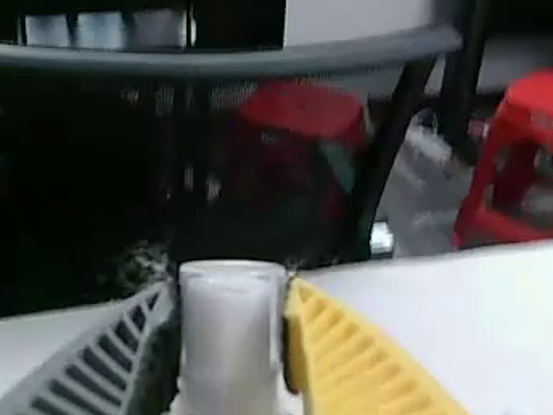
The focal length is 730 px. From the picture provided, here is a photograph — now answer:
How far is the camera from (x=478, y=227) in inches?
71.46

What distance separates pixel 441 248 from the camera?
5.957 ft

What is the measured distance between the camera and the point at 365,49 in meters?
0.66

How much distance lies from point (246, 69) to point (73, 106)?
164mm

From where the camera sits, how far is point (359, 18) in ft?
7.47

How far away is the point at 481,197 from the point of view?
6.051ft

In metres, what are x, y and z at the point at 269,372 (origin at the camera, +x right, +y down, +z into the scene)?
(-0.001, 0.028, 0.127)

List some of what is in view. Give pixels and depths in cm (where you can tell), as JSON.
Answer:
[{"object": "black chair", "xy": [172, 63]}, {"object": "red stool", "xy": [547, 134], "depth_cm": 169.1}]

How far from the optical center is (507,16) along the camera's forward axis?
2.09 metres

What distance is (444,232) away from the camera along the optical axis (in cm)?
186.6

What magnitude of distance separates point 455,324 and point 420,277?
5.0 centimetres

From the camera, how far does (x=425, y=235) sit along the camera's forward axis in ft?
6.08

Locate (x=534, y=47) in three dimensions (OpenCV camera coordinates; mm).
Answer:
(758, -472, 2170)
